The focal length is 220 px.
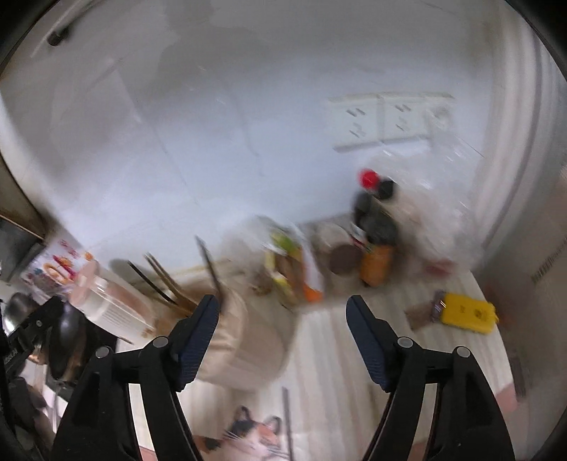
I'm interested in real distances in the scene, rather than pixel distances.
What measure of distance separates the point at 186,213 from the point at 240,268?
0.632ft

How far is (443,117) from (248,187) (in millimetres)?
412

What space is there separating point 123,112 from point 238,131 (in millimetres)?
198

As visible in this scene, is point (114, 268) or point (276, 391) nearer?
point (276, 391)

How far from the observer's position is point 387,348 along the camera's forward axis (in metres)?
0.07

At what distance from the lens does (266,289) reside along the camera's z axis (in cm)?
49.2

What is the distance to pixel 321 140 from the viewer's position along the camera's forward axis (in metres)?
0.33

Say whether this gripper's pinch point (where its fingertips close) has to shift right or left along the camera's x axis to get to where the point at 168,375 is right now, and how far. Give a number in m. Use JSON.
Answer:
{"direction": "left", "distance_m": 0.042}

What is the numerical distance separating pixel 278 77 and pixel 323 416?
22.12 inches

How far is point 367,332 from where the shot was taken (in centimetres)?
8.3

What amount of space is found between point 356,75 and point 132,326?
27.46 inches

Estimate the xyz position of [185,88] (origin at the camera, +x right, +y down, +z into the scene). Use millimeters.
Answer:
(-140, -217, 231)

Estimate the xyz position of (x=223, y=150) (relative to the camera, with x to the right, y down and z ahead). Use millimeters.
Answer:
(-98, -146, 320)

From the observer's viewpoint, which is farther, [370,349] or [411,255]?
[411,255]

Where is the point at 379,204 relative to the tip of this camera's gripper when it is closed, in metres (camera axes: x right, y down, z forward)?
(0.157, -0.097, 0.206)

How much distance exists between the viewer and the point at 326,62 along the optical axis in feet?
0.75

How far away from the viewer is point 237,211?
42.0 centimetres

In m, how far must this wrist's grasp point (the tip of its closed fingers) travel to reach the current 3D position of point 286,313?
0.35

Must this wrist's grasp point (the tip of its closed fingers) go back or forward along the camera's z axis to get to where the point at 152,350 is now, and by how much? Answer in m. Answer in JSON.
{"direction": "back", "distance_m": 0.064}

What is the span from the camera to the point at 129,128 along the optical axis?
0.25 meters

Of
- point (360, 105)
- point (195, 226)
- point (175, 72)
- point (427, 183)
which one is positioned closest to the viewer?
point (175, 72)

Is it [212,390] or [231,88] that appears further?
[212,390]

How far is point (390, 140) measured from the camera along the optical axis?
0.34 metres

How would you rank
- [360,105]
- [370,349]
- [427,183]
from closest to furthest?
[370,349], [360,105], [427,183]

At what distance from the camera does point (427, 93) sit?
0.849ft

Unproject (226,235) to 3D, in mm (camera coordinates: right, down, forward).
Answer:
(-120, -11, 451)

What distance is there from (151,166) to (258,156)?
0.19 meters
